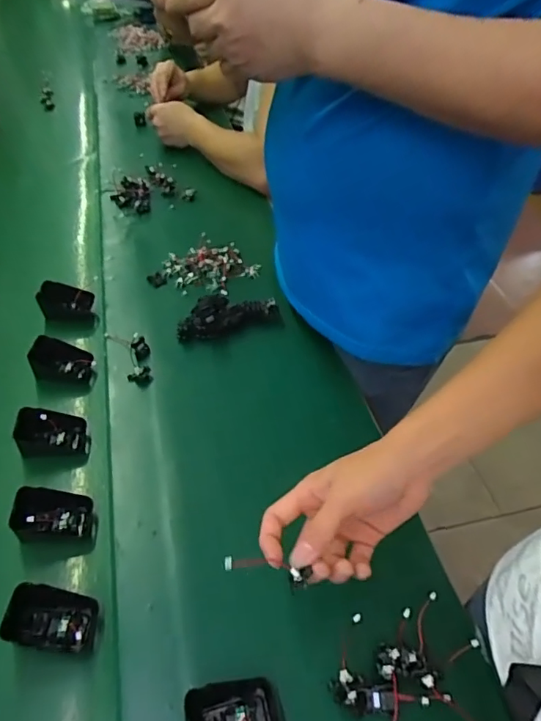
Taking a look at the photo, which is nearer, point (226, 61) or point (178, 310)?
point (226, 61)

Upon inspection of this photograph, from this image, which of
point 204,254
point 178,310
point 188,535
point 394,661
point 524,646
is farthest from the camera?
point 204,254

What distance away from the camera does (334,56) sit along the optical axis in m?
0.393

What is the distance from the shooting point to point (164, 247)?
32.07 inches

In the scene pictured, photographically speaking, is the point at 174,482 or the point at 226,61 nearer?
the point at 226,61

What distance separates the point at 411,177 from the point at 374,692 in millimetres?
425

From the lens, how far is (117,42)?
157.6 centimetres

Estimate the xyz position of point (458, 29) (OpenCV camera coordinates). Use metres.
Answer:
(0.136, -0.241, 0.372)

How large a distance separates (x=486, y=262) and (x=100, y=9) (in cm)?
167.3

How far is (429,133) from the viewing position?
16.92 inches

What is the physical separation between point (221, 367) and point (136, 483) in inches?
6.89

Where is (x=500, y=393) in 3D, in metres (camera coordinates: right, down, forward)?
(0.168, 0.024, 0.378)

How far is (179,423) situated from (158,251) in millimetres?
353

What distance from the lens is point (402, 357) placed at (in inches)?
23.49

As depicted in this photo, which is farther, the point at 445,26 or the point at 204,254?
the point at 204,254

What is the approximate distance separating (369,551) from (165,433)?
0.249m

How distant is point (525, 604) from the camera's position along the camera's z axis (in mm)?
368

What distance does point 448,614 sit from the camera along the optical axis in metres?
0.451

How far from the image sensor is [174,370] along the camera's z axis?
0.612 meters

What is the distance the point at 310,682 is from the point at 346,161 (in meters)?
0.451

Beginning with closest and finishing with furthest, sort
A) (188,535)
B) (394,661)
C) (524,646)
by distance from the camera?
(524,646), (394,661), (188,535)

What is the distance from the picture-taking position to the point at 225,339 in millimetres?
647

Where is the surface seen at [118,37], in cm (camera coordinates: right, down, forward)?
(-48.0, -101.6, 157.5)
